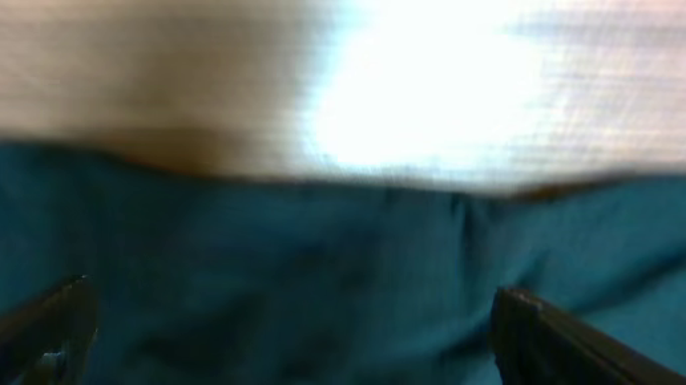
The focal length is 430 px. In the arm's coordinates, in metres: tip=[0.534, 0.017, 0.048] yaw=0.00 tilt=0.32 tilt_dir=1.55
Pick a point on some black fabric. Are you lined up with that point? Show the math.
Black fabric: pixel (309, 283)
Going straight down, the gripper lands at: (292, 225)
Offset right in the image ≈ 0.006 m
Offset up in the image ≈ -0.021 m
Image right, in the arm's axes = (cos(yaw), sin(yaw)) = (cos(0.00), sin(0.00)) = (1.000, 0.000)
Image up, in the arm's axes = (-sin(yaw), cos(yaw)) = (0.000, 1.000)
Move = offset right × image right + offset up × image up = 0.006 × (1.000, 0.000) + (-0.021) × (0.000, 1.000) = (0.006, -0.021) m
Target = tip + move = (0.534, 0.017) + (0.006, -0.021) = (0.540, -0.004) m
Distance to move = √(0.006² + (-0.021)²) = 0.022 m
Lined up (within 0.02 m)? 0.022 ≥ 0.02, so no
